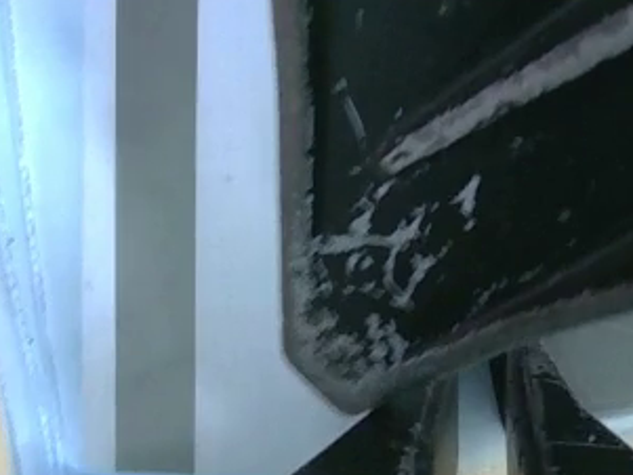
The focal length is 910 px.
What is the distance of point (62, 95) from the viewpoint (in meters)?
0.154

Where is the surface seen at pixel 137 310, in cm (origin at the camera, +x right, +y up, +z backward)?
(-2.8, -1.2, -15.5)

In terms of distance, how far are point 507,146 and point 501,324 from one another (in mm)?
19

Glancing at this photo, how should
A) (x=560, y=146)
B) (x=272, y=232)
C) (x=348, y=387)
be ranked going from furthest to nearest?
(x=272, y=232) > (x=348, y=387) > (x=560, y=146)

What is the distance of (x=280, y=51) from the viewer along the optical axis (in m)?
0.085

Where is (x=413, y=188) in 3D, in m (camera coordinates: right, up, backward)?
(0.010, 0.005, -0.089)

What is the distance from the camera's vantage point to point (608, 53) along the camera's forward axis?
72mm

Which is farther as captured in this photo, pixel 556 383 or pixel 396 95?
pixel 556 383

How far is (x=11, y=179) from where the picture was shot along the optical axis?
0.163m

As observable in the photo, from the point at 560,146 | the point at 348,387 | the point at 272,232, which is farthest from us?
the point at 272,232

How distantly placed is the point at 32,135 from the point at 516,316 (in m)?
0.098

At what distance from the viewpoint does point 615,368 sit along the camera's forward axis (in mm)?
155

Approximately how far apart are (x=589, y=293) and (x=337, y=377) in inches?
1.37

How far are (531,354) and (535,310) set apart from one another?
0.047 meters

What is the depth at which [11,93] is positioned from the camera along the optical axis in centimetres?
15.9

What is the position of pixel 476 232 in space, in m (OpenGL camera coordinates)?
(0.016, 0.001, -0.089)

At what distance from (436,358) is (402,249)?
1.3 centimetres

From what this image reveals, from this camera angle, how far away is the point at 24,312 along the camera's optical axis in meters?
0.162

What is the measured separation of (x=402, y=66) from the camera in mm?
83

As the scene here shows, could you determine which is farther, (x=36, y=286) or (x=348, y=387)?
(x=36, y=286)

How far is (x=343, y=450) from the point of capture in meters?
0.097

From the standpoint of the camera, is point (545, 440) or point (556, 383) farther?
point (556, 383)

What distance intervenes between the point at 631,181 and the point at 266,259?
82 mm
